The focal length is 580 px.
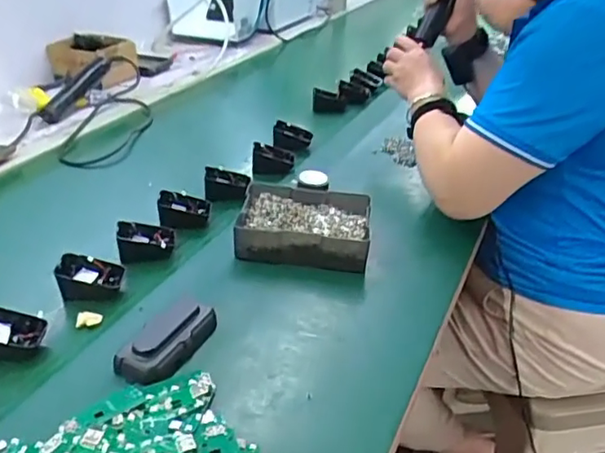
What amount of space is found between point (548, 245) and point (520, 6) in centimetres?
58.0

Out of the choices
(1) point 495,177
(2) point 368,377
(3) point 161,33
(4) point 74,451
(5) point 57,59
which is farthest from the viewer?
(3) point 161,33

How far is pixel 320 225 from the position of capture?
2.362 feet

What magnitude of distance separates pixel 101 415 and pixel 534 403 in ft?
2.046

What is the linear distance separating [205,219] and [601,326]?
1.793ft

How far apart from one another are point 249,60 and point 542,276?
1.040 m

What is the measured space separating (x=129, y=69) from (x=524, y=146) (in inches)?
33.98

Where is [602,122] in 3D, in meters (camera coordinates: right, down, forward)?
(0.339, -0.117, 0.654)

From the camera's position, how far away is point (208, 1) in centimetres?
154.9

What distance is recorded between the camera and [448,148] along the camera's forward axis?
73.3 centimetres

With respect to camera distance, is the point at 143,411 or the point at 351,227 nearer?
the point at 143,411

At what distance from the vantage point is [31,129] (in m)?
1.051

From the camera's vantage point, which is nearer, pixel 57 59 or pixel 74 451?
pixel 74 451

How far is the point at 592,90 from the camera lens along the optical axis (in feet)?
2.139

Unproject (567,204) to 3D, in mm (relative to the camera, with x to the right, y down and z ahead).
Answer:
(335, -28, 731)

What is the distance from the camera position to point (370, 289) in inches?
26.08

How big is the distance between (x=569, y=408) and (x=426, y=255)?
0.342m

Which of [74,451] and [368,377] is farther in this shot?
[368,377]

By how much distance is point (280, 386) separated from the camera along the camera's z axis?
0.524 metres

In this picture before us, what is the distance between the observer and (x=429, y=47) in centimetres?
96.5

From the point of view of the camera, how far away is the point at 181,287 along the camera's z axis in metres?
0.667

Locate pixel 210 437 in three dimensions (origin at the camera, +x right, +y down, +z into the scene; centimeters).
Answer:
(-7.3, 16.7, 45.8)

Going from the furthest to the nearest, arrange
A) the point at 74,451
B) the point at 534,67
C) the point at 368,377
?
the point at 534,67 → the point at 368,377 → the point at 74,451
